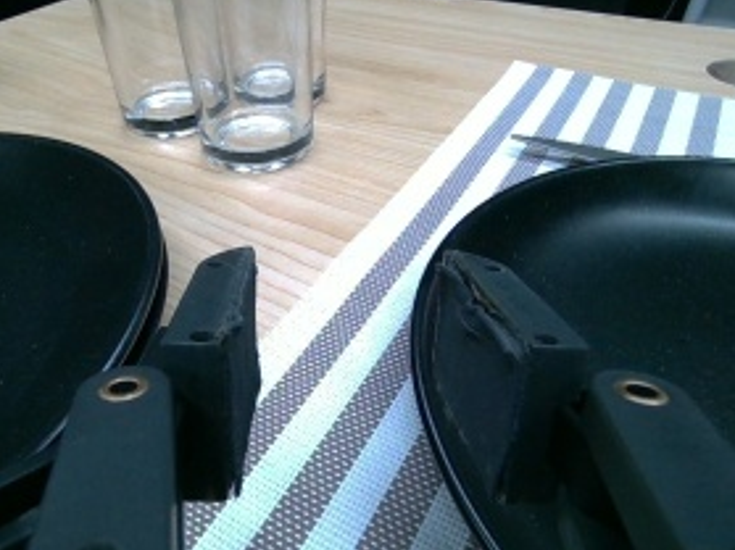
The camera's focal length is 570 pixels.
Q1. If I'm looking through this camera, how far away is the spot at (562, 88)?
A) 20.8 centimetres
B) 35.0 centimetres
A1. B

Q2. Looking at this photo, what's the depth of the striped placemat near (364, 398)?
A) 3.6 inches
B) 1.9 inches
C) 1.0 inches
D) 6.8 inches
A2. D

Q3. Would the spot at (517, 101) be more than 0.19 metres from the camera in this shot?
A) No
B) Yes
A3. B

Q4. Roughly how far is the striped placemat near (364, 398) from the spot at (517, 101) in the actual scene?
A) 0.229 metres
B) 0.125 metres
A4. A

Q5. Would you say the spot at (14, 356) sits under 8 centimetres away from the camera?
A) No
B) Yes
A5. A

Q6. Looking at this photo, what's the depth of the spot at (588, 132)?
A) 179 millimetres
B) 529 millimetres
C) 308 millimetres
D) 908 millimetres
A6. C

